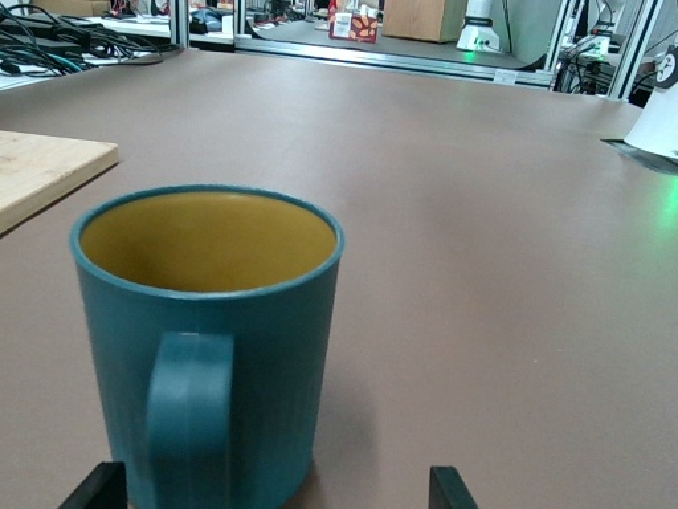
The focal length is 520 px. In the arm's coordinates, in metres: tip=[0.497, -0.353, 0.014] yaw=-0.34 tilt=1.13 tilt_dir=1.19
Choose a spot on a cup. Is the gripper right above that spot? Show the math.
Cup: at (211, 342)
Going straight down, the gripper lands at: (280, 474)
Error right in the picture ≈ -0.019 m
Error up in the picture ≈ -0.010 m, ignoring height (the point only appears above the landing spot because of the viewpoint)
Picture right, in the arm's axes = (cos(yaw), sin(yaw)) = (cos(-0.34), sin(-0.34)) = (0.943, -0.333)
Picture up, in the arm's axes = (-sin(yaw), cos(yaw)) = (0.333, 0.943)
Move = error right × picture right + error up × picture up = -0.019 × (0.943, -0.333) + (-0.010) × (0.333, 0.943) = (-0.021, -0.003) m
Goal = tip + move = (0.497, -0.353) + (-0.021, -0.003) = (0.476, -0.356) m
Length of the move = √((-0.021)² + (-0.003)²) = 0.021 m
Lined up (within 0.02 m)? 0.021 ≥ 0.02, so no
